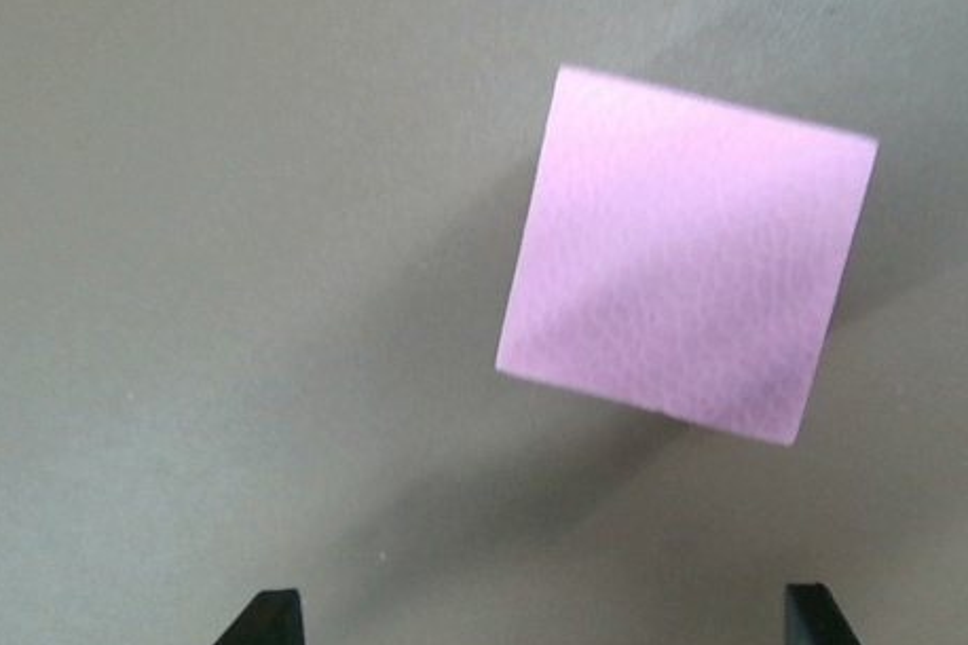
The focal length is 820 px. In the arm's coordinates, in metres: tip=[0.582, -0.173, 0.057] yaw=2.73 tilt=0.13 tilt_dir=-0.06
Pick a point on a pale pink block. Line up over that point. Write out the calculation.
Pale pink block: at (692, 223)
Spot straight below the gripper: (588, 476)
Offset right in the picture ≈ 0.029 m
Offset up in the picture ≈ 0.075 m
Picture right, in the arm's axes = (cos(yaw), sin(yaw)) = (cos(2.73), sin(2.73)) = (-0.916, 0.400)
Picture up, in the arm's axes = (-sin(yaw), cos(yaw)) = (-0.400, -0.916)
Move = offset right * picture right + offset up * picture up = 0.029 * (-0.916, 0.400) + 0.075 * (-0.400, -0.916) = (-0.057, -0.057) m
Goal = tip + move = (0.582, -0.173) + (-0.057, -0.057) = (0.525, -0.230) m
Length of the move = sqrt((-0.057)^2 + (-0.057)^2) = 0.081 m
Lined up before moving (within 0.02 m)? 0.081 >= 0.02, so no
